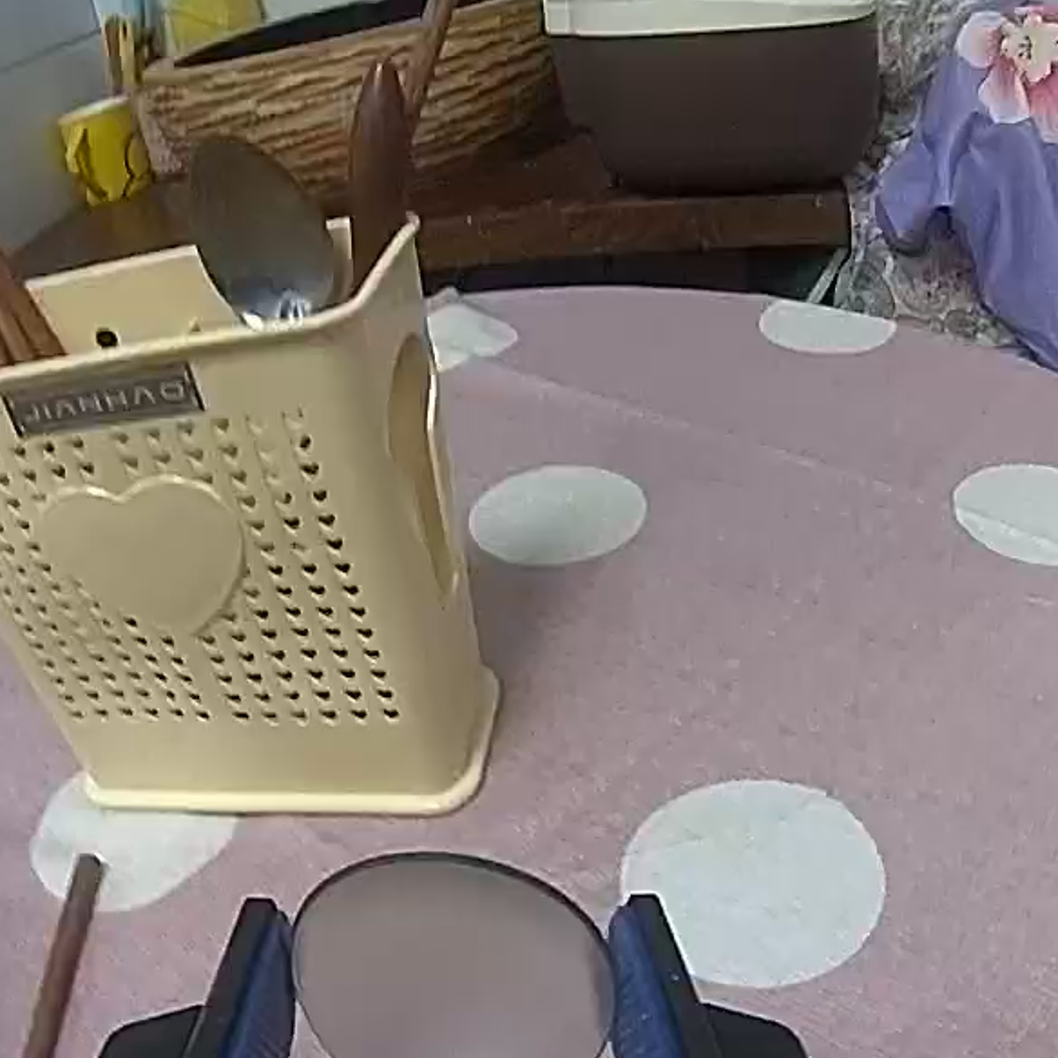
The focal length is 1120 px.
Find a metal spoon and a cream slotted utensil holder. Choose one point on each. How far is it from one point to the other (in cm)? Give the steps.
Metal spoon: pixel (263, 241), depth ~ 26.8 cm
Cream slotted utensil holder: pixel (201, 528), depth ~ 26.8 cm
Gap in the image plane ~ 7.5 cm
Depth gap = 26.8 - 26.8 = 0.0 cm
Straight-line distance = sqrt(gap in the image plane**2 + depth gap**2) = sqrt(7.5**2 + 0.0**2) = 7.5 cm
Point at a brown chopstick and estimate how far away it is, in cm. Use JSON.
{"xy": [91, 870], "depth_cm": 32.6}
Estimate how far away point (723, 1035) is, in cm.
9.0
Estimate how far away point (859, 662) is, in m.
0.338
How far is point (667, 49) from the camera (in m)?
0.641
